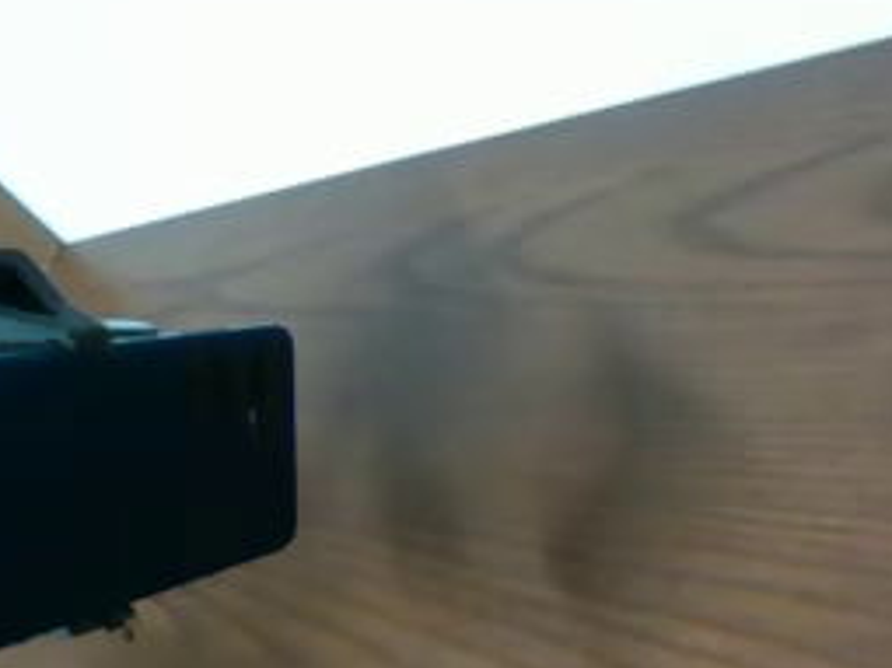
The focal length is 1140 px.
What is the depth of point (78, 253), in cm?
103.6
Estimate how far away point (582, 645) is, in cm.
41.9
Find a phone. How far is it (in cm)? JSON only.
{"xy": [47, 480], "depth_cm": 27.5}
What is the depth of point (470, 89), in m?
0.669
